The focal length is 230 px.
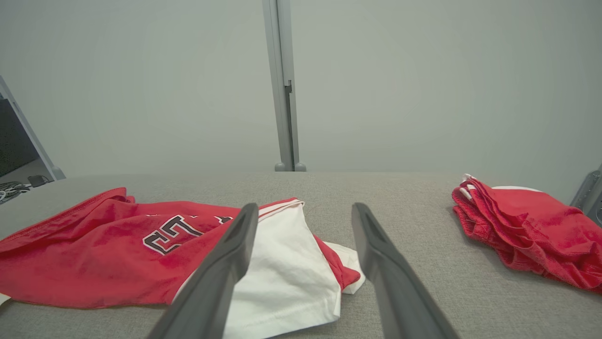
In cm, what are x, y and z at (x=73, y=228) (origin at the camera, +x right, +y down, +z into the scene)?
(-29.6, 5.2, 29.2)

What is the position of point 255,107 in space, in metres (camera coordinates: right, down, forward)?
(-0.140, -0.255, 0.727)

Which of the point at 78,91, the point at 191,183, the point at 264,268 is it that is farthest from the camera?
the point at 78,91

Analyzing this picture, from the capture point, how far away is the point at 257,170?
83.9 centimetres

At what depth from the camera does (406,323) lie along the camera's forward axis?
0.198ft

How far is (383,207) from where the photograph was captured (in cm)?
34.4

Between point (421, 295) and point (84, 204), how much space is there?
0.408 m

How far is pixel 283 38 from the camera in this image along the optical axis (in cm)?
62.3

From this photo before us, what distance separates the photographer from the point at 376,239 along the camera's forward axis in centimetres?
8.5

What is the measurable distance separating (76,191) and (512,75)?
107.7cm

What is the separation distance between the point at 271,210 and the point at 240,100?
1.937ft

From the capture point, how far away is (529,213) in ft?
0.833

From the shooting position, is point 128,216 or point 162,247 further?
point 128,216

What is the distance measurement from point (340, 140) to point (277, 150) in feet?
0.701

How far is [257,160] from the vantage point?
0.821 meters

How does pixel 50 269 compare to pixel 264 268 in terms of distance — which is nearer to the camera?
pixel 264 268

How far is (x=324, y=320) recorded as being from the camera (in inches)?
7.28

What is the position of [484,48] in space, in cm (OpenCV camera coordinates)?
(47.0, -35.5, 56.8)

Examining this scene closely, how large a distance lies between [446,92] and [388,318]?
2.435 ft

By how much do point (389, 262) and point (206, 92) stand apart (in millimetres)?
792

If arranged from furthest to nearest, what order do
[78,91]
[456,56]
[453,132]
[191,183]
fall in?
[78,91] → [453,132] → [456,56] → [191,183]

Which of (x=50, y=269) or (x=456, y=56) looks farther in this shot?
(x=456, y=56)

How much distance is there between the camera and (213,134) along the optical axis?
789 millimetres
